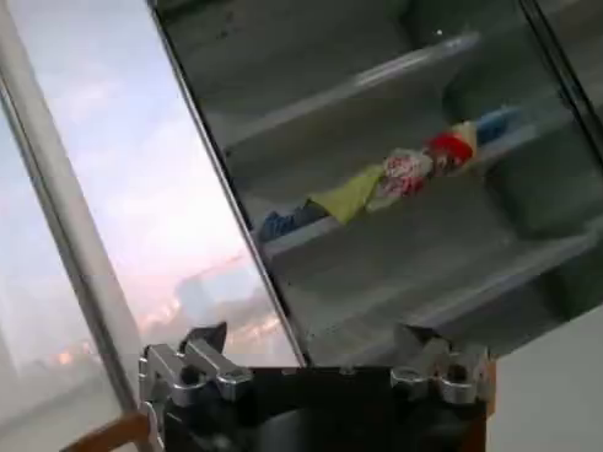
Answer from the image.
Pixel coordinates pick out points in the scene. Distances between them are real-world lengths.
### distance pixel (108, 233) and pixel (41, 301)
around 1.2 ft

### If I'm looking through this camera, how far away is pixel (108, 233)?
around 5.3 ft

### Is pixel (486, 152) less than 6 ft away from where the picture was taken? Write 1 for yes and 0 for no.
1

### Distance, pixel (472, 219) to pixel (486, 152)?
around 1.4 ft

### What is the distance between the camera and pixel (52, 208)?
around 5.2 ft

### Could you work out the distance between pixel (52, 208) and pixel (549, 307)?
around 6.4 ft

